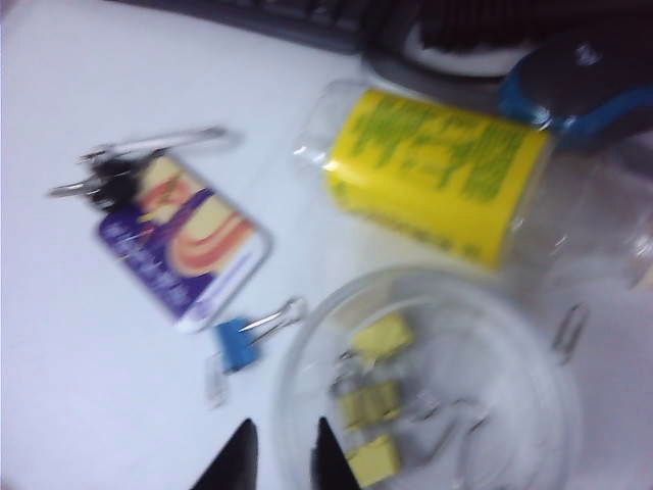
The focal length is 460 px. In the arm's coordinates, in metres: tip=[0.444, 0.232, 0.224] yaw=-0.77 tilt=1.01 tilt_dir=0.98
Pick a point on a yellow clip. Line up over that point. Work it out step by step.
Yellow clip: pixel (380, 341)
Where the gripper would land: (392, 443)
Error right in the picture ~ -0.004 m
Error up in the picture ~ 0.045 m
Picture right, in the arm's axes = (cos(yaw), sin(yaw)) = (cos(-0.77), sin(-0.77)) = (0.718, -0.696)
Picture up, in the arm's axes = (-sin(yaw), cos(yaw)) = (0.696, 0.718)
Move = error right * picture right + error up * picture up = -0.004 * (0.718, -0.696) + 0.045 * (0.696, 0.718) = (0.028, 0.035) m
New position = tip + move = (0.444, 0.232) + (0.028, 0.035) = (0.472, 0.267) m
Length of the move = sqrt(0.028**2 + 0.035**2) = 0.045 m
Already lined up (within 0.02 m)? 0.045 >= 0.02, so no
